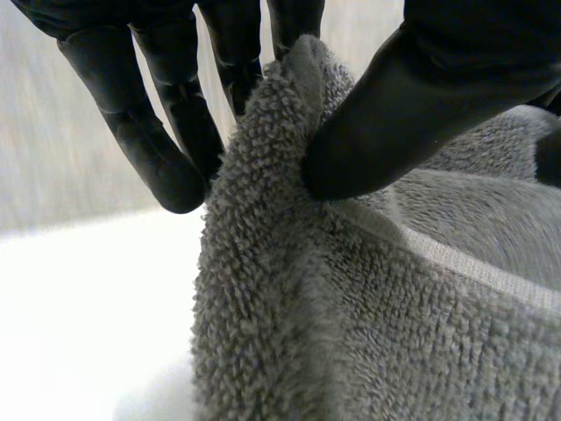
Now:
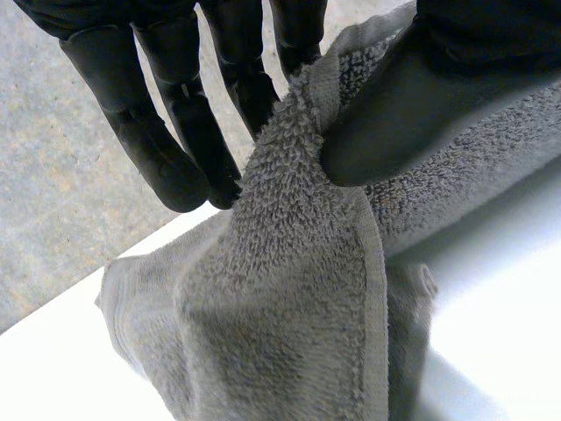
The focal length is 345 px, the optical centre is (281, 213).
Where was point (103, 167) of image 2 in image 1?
[61, 152]
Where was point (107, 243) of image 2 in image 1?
[30, 227]
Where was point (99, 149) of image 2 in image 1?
[64, 134]
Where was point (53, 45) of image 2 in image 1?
hidden
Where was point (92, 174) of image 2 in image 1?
[45, 155]
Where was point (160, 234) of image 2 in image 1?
[88, 241]
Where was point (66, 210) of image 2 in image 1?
[0, 178]
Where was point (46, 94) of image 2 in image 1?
[32, 60]
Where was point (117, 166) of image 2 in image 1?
[75, 156]
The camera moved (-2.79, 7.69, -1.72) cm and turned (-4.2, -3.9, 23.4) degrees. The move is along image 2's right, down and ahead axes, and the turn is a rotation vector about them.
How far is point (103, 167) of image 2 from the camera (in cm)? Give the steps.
Same point in image 1: (61, 152)
Lens distortion: small
With the camera's turn undone = (61, 152) rotated by (4.2, 3.9, -23.4) degrees = (80, 215)
Disparity in y = 215 - 167 = 48 px
Pixels from centre = 215 - 213 = 2 px
Depth = (focal length * move down - pixels from centre * move ahead) / disparity = (345 * 7.69 - 2 * (-1.72)) / 48 = (2653.05 - (-3.44)) / 48 = 2656.49 / 48 = 55.3 cm
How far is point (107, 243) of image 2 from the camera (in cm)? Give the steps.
Same point in image 1: (30, 227)
Lens distortion: small
With the camera's turn undone = (30, 227) rotated by (4.2, 3.9, -23.4) degrees = (85, 291)
Disparity in y = 291 - 243 = 48 px
Pixels from centre = 291 - 213 = 78 px
Depth = (focal length * move down - pixels from centre * move ahead) / disparity = (345 * 7.69 - 78 * (-1.72)) / 48 = (2653.05 - (-134.16)) / 48 = 2787.21 / 48 = 58.1 cm
